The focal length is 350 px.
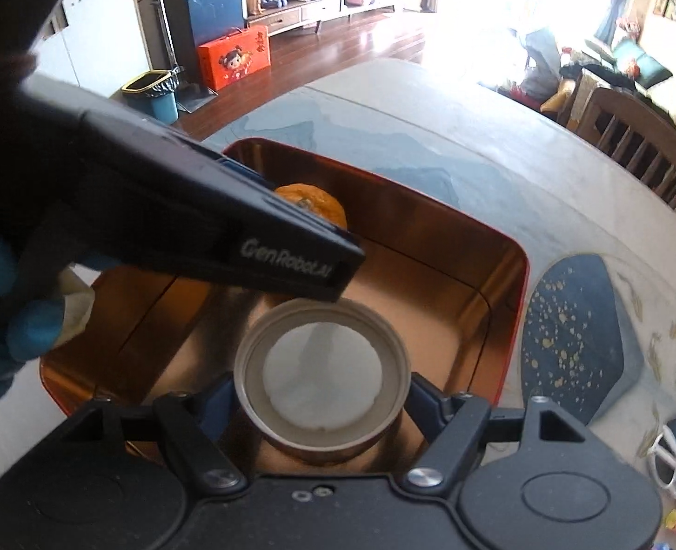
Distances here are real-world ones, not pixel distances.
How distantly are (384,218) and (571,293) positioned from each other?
0.533ft

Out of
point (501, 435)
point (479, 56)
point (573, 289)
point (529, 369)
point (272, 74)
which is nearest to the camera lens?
point (501, 435)

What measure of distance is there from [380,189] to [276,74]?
2.215m

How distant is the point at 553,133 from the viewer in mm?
363

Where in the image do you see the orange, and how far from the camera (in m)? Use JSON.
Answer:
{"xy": [327, 206], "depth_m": 0.175}

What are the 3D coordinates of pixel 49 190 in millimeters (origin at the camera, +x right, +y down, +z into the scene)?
(-54, -17, 47)

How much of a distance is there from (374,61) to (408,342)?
418mm

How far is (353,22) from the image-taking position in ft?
9.250

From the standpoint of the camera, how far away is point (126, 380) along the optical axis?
16.6 centimetres

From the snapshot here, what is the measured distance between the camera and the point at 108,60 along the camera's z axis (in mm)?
1186

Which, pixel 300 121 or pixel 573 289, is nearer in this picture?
pixel 573 289

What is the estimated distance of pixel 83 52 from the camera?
1.034m

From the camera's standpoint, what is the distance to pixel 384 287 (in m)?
0.212

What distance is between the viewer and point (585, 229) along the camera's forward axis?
26.8cm

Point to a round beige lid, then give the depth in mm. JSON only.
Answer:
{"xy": [322, 376], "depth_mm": 124}

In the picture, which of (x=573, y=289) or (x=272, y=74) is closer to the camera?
(x=573, y=289)

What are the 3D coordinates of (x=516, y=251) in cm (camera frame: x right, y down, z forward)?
(9.2, -1.3, 16.2)

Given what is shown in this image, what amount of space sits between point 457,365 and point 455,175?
17.7 centimetres

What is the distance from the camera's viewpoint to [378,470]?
0.153 m
